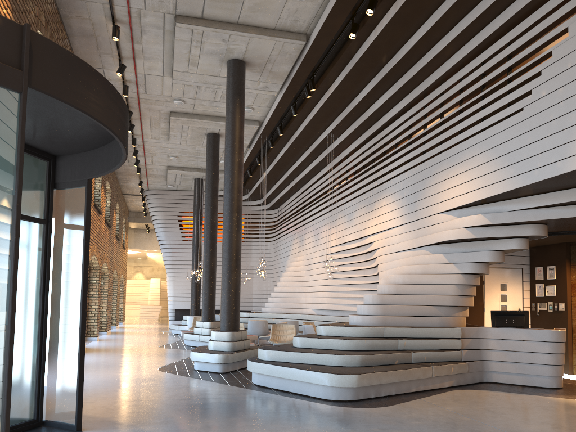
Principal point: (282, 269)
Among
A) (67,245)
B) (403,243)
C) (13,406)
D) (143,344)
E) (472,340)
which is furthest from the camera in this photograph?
(143,344)

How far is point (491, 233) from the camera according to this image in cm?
775

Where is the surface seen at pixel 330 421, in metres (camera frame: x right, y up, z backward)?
(0.52, -1.63, -5.35)

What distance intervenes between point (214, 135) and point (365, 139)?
14.6 ft

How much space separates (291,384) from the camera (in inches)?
275

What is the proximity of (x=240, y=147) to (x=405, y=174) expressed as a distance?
10.9 feet

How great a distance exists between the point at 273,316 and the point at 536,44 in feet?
38.2

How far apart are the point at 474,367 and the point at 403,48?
556 centimetres

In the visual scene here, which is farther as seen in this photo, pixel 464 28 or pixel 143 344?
pixel 143 344

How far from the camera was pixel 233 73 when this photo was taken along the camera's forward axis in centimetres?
968

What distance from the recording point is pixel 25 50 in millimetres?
2723

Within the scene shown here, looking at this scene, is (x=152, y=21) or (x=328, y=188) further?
(x=328, y=188)

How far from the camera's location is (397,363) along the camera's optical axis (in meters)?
7.40

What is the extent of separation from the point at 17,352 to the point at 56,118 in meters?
2.20

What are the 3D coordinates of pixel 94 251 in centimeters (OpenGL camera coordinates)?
(-528, 52, -1393)

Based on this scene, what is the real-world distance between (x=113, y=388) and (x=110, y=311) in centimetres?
1292

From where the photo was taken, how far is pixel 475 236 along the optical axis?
7863mm

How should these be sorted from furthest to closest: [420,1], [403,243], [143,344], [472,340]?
1. [143,344]
2. [403,243]
3. [472,340]
4. [420,1]

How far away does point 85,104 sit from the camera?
3.16m

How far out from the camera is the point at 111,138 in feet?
14.7

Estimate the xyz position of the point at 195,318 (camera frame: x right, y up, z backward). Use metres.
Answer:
(-2.78, -1.57, -15.87)

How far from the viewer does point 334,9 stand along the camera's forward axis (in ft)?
26.0

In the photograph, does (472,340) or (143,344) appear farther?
(143,344)
